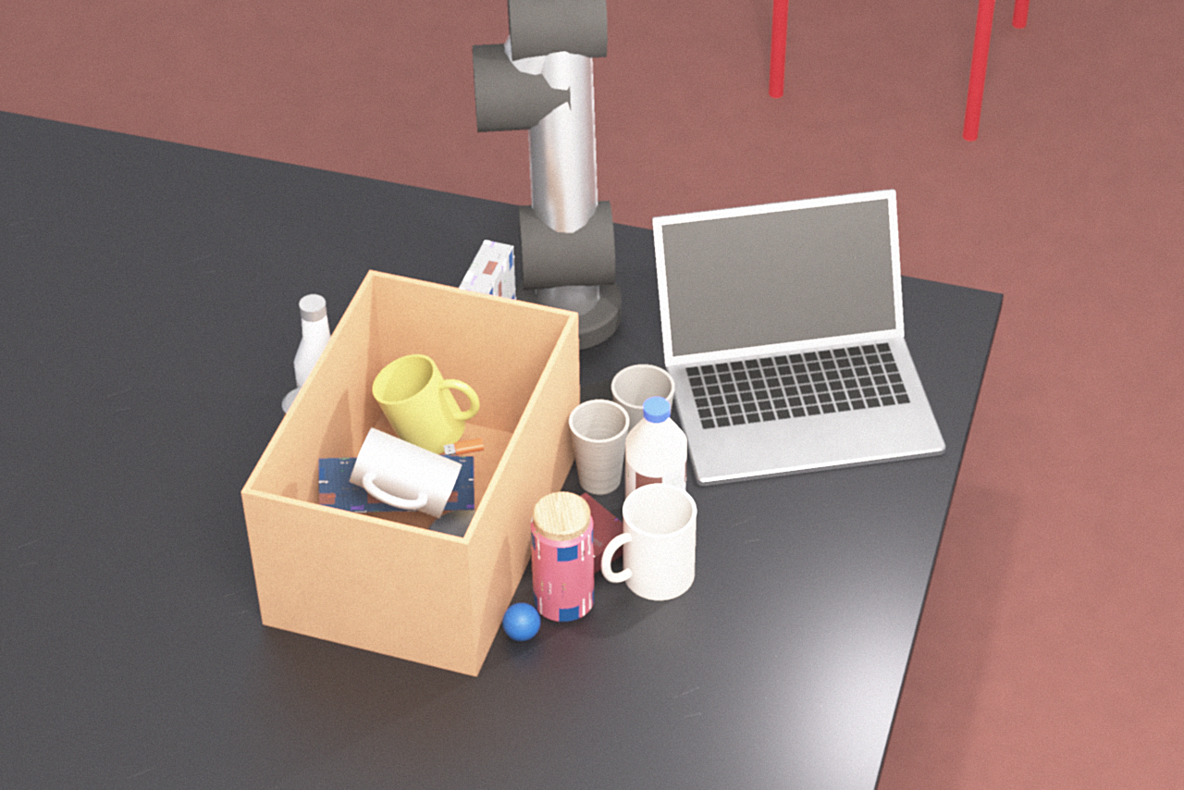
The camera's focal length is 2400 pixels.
does the mug located at (x=656, y=542) sit further than 200 centimeters away from the lens
yes
quick q: the jar located at (x=562, y=557) under 700 centimeters from the cam?
yes
Find the distance between the jar located at (x=562, y=557) and the point at (x=511, y=322). I need it in cm.
32 centimeters
Please compute the straight-line distance between the cup located at (x=599, y=444) and the point at (x=589, y=31). I need it in cm.
49 centimeters
